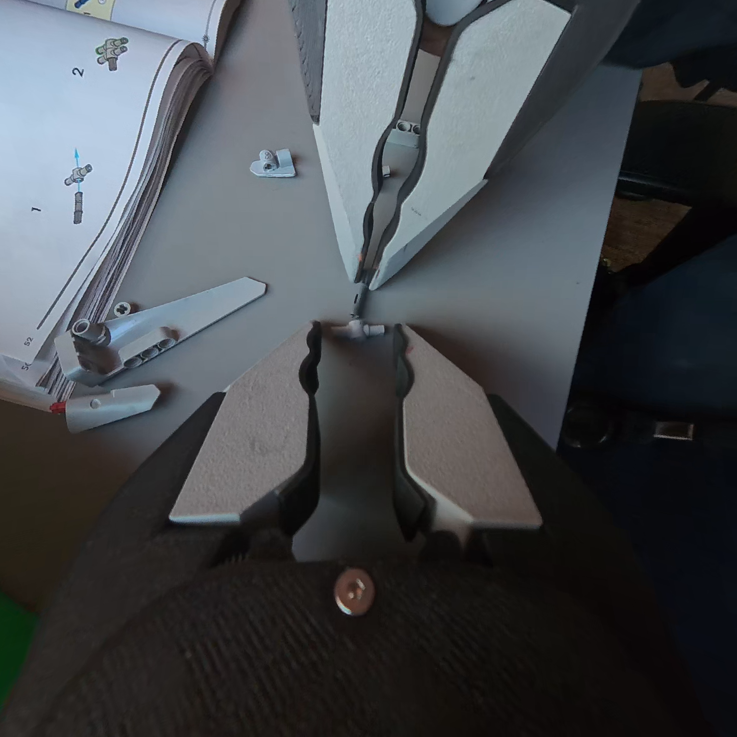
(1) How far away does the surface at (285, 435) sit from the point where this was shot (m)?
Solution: 0.081 metres
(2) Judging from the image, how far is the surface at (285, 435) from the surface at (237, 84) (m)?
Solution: 0.207 metres
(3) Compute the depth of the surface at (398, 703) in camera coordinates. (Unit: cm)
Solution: 4.2 centimetres
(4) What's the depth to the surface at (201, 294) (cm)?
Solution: 15.3 centimetres
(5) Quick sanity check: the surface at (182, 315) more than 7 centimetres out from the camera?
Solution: yes
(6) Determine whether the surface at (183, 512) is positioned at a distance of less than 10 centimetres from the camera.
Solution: yes
